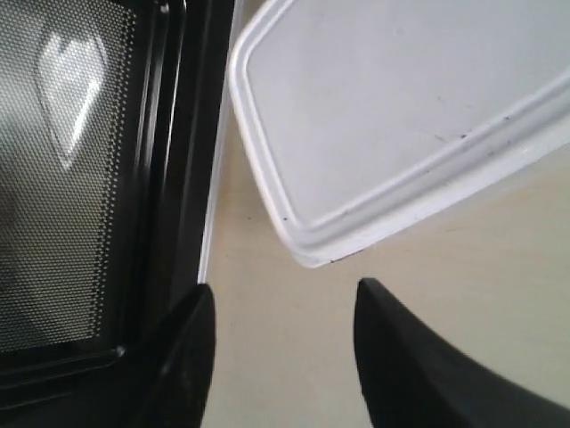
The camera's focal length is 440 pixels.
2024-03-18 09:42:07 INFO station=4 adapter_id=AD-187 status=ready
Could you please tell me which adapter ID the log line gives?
AD-187
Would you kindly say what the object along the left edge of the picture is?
It looks like a black tray or bin with a fine mesh-like surface.
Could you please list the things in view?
In view are a white tray or lid, a black tray or bin with a mesh-like surface, a pale tabletop and two dark gripper fingers.
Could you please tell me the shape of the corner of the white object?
A rounded corner
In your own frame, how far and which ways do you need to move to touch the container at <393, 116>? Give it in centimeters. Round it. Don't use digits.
Right by four centimetres, up by four centimetres, forward by seven centimetres.
